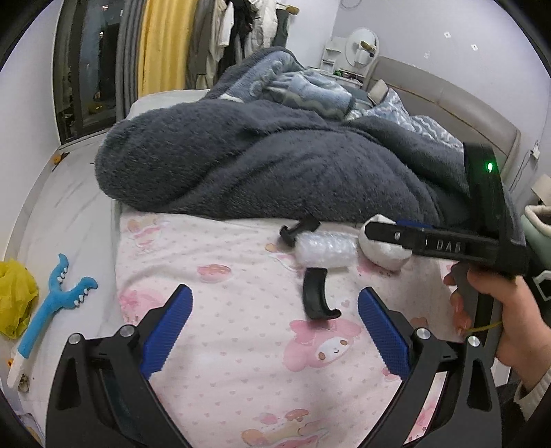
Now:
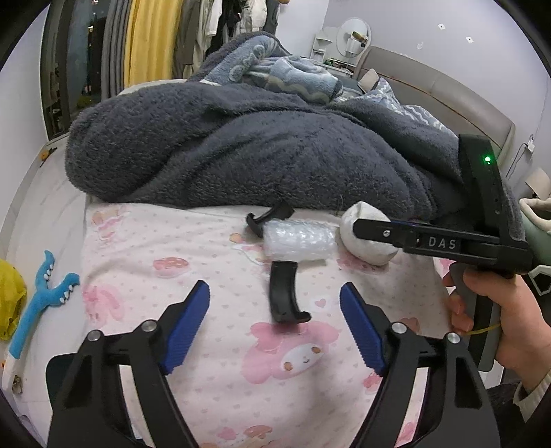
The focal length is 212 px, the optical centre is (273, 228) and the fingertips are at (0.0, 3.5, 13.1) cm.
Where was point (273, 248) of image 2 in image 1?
[305, 257]
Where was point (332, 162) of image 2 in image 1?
[352, 180]
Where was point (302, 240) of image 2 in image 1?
[330, 249]
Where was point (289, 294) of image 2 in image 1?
[320, 296]
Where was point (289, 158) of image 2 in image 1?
[315, 177]
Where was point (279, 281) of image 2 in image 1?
[312, 284]
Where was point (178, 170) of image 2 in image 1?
[217, 185]
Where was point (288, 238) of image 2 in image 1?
[318, 248]
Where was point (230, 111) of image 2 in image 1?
[260, 131]
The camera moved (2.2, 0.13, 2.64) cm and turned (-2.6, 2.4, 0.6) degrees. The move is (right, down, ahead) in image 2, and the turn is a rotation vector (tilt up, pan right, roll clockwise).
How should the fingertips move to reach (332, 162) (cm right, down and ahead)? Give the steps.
In image 1: (352, 180)
Lens distortion: too large to triangulate
Depth by eye ≈ 22.4 cm
Right of the camera ≈ 6.6 cm
Down from the camera ≈ -7.4 cm
Offset = (right, down, depth) - fingertips = (6.6, -7.4, 22.4) - (0.0, 3.5, 13.1) = (6.6, -10.9, 9.3) cm
Between the fingers? no
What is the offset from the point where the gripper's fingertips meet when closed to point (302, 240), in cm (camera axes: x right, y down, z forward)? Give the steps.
In image 1: (330, 249)
Lens distortion: small
Without the rotation = (330, 249) rotated by (2.6, -2.4, -0.6) degrees = (321, 239)
Disparity in x = 321 - 302 = 19 px
Pixels from centre = 321 - 273 = 48 px
Depth = (focal length * move right - pixels from centre * move ahead) / disparity = (212 * 2.2 - 48 * 2.64) / 19 = (466.4 - 126.72) / 19 = 339.68 / 19 = 17.9 cm
Right of the camera = (x - centre x) * depth / focal length = (302 - 273) * 17.9 / 212 = 2.4 cm
Down from the camera = (y - centre y) * depth / focal length = (240 - 228) * 17.9 / 212 = 1.0 cm
Offset = (right, down, depth) - fingertips = (2.4, 1.0, 17.9) - (0.0, 3.5, 13.1) = (2.4, -2.5, 4.8) cm
Between the fingers? no
